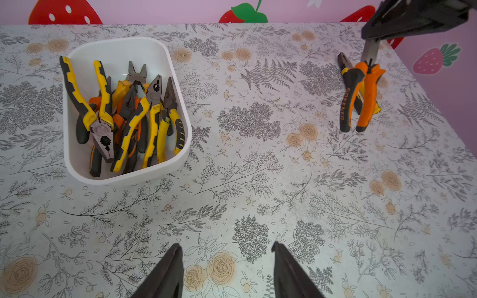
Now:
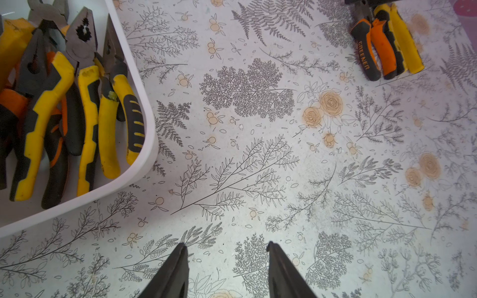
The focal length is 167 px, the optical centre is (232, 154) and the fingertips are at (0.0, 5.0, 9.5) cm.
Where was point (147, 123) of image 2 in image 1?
[188, 133]
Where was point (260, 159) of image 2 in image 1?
[255, 165]
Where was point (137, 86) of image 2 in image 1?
[184, 114]
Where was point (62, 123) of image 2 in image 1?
[137, 134]
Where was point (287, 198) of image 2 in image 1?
[273, 193]
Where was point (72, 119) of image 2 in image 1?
[142, 132]
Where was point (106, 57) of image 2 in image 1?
[166, 100]
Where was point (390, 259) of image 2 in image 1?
[357, 248]
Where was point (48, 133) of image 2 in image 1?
[130, 138]
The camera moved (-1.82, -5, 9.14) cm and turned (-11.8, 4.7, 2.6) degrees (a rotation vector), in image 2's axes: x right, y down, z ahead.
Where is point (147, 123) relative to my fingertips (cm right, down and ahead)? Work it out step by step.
In image 1: (188, 133)
Lens distortion: small
Without the rotation = (188, 133) rotated by (11.8, -4.7, -2.6) degrees = (169, 98)
Parallax in y = 98 - 123 = -25 px
Pixels from centre = 98 - 154 = -56 px
Depth = (focal length * move down - pixels from centre * move ahead) / parallax = (167 * (-5) - (-56) * 9.14) / (-25) = (-835 - (-511.84)) / (-25) = -323.16 / (-25) = 12.9 cm
Right of the camera = (x - centre x) * depth / focal length = (147 - 232) * 12.9 / 167 = -6.6 cm
Down from the camera = (y - centre y) * depth / focal length = (123 - 154) * 12.9 / 167 = -2.4 cm
From the fingertips = (right, down, depth) - fingertips = (-6.6, -2.4, 12.9) - (0.0, 5.0, 9.5) = (-6.6, -7.4, 3.4) cm
Between the fingers? no
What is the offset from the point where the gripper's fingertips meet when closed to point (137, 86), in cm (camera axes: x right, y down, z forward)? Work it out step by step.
In image 1: (184, 114)
Lens distortion: small
Without the rotation = (184, 114) rotated by (11.8, -4.7, -2.6) degrees = (162, 76)
Parallax in x = 162 - 137 = 25 px
Pixels from centre = 162 - 232 = -70 px
Depth = (focal length * move right - pixels from centre * move ahead) / parallax = (167 * (-1.82) - (-70) * 9.14) / 25 = (-303.94 - (-639.8)) / 25 = 335.86 / 25 = 13.4 cm
Right of the camera ~ -7.7 cm
Down from the camera ~ -5.1 cm
From the fingertips = (right, down, depth) - fingertips = (-7.7, -5.1, 13.4) - (0.0, 5.0, 9.5) = (-7.7, -10.1, 3.9) cm
Between the fingers? no
